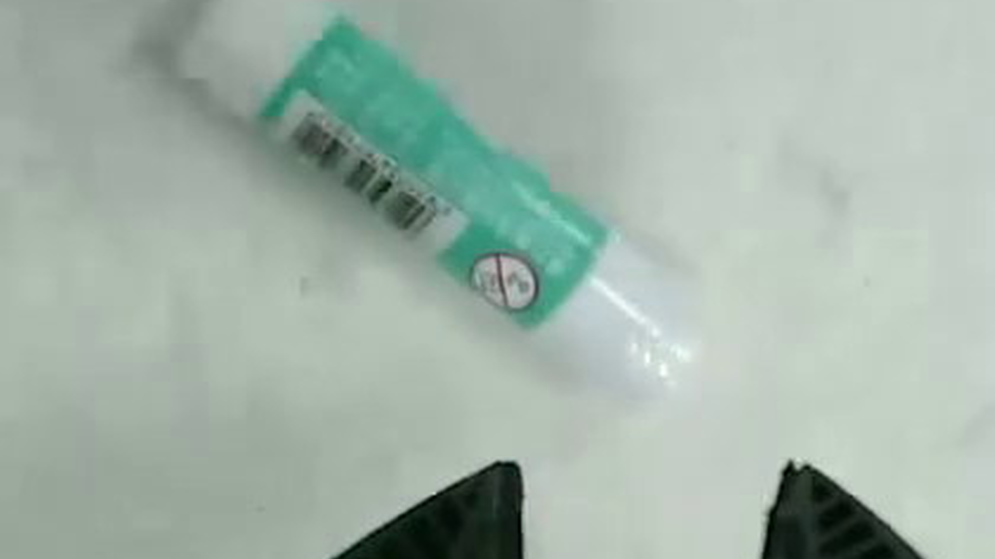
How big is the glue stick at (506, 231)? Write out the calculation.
True size ≈ 8.9 cm
Endpoints: (206, 1), (685, 368)
Size in the image = √((685 − 206)² + (368 − 1)²) = 603 px
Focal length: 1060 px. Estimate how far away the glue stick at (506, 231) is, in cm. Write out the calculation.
Depth = focal length × true size / size in the image = 1060 × 8.9 / 603 = 15.6 cm
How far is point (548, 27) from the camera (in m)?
0.16
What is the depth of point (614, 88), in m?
0.16
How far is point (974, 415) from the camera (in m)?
0.18
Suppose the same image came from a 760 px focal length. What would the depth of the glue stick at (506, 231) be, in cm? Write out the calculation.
Depth = focal length × true size / size in the image = 760 × 8.9 / 603 = 11.2 cm
